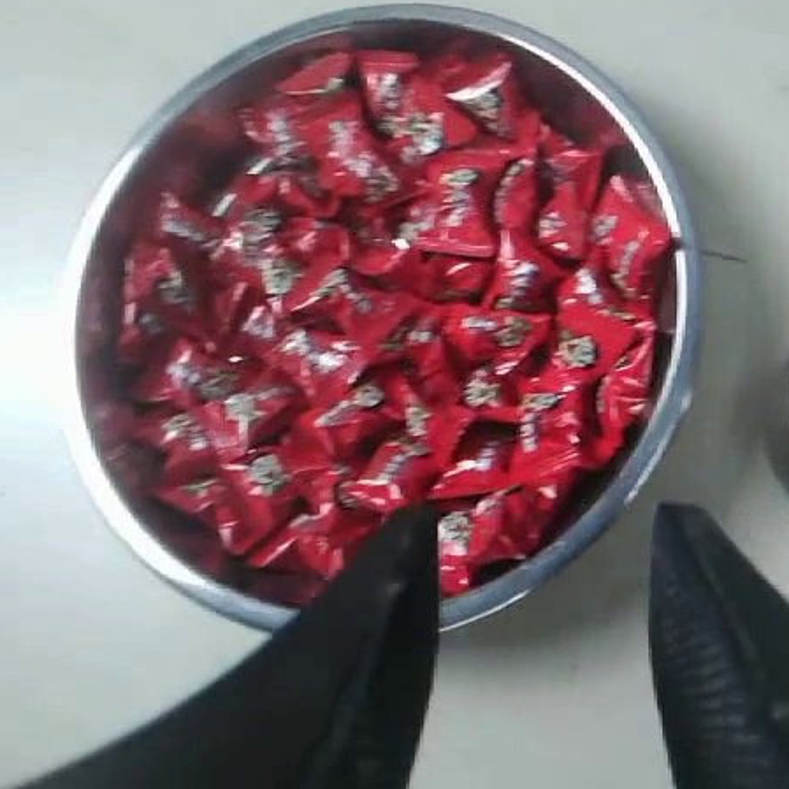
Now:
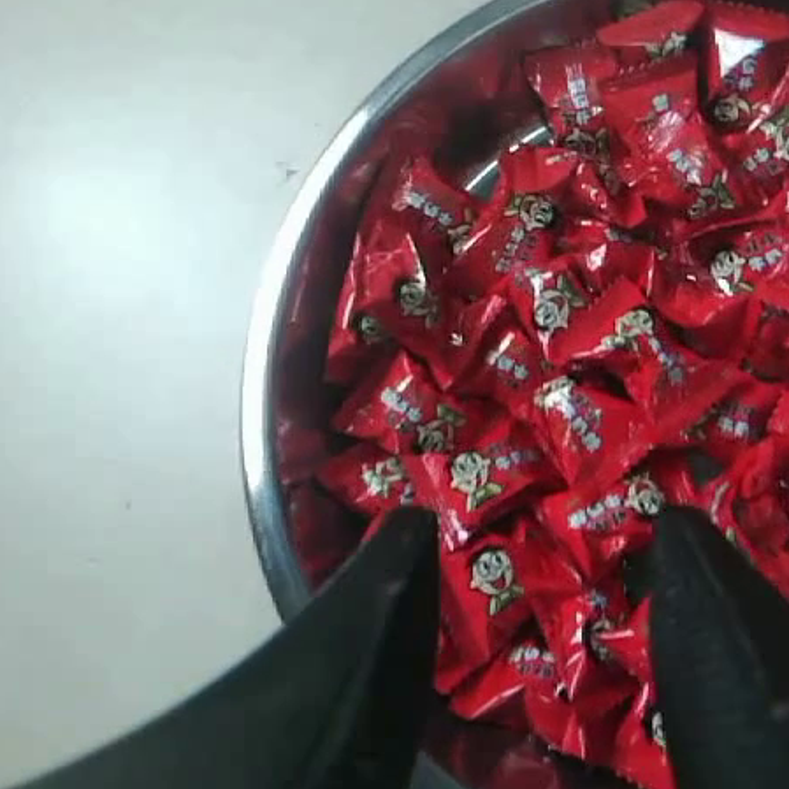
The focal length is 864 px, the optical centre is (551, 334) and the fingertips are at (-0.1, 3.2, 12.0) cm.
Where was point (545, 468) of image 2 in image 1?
[299, 395]
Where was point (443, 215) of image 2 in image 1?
[196, 234]
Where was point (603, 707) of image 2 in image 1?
[353, 537]
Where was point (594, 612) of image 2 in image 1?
[340, 477]
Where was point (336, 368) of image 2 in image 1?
[126, 353]
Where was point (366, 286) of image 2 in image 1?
[139, 291]
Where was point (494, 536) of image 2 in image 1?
[266, 446]
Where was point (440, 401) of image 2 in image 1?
[212, 364]
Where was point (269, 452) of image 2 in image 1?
[88, 423]
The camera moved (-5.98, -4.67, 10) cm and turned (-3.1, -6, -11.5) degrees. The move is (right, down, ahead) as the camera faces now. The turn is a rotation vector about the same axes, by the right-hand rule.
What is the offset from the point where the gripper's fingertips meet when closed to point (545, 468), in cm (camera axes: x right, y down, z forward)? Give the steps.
Match in image 1: (299, 395)
Lens distortion: small
Without the rotation = (299, 395) rotated by (3.1, 6, 11.5) degrees = (392, 306)
Disparity in y = 306 - 468 = -162 px
Pixels from centre = 306 - 334 = -28 px
Depth = (focal length × move down - pixels from centre × move ahead) / disparity = (864 × (-4.67) - (-28) × 10) / (-162) = (-4034.88 - (-280)) / (-162) = -3754.88 / (-162) = 23.2 cm
Right of the camera = (x - centre x) × depth / focal length = (545 - 551) × 23.2 / 864 = -0.2 cm
Down from the camera = (y - centre y) × depth / focal length = (468 - 334) × 23.2 / 864 = 3.6 cm
From the fingertips = (right, down, depth) - fingertips = (-0.2, 3.6, 23.2) - (-0.1, 3.2, 12.0) = (-0.1, 0.4, 11.2) cm
Between the fingers? no
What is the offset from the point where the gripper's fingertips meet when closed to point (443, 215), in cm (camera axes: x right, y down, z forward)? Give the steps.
Match in image 1: (196, 234)
Lens distortion: small
Without the rotation = (196, 234) rotated by (3.1, 6, 11.5) degrees = (325, 133)
Disparity in x = 325 - 443 = -118 px
Pixels from centre = 325 - 551 = -226 px
Depth = (focal length × move right - pixels from centre × move ahead) / disparity = (864 × (-5.98) - (-226) × 10) / (-118) = (-5166.72 - (-2260)) / (-118) = -2906.72 / (-118) = 24.6 cm
Right of the camera = (x - centre x) × depth / focal length = (443 - 551) × 24.6 / 864 = -3.1 cm
Down from the camera = (y - centre y) × depth / focal length = (215 - 334) × 24.6 / 864 = -3.4 cm
From the fingertips = (right, down, depth) - fingertips = (-3.1, -3.4, 24.6) - (-0.1, 3.2, 12.0) = (-3.0, -6.6, 12.6) cm
Between the fingers? no
